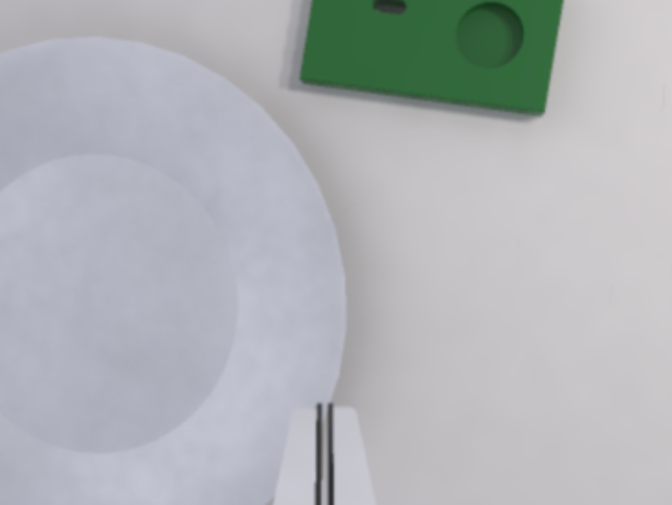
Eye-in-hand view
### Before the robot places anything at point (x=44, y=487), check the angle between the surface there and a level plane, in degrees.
15

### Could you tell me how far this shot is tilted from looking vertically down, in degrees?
8

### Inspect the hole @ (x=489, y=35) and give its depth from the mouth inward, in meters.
0.008

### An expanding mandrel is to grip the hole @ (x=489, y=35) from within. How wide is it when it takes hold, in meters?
0.029

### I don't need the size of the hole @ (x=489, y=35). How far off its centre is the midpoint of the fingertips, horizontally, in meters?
0.124

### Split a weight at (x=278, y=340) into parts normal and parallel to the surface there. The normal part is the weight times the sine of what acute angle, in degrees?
77

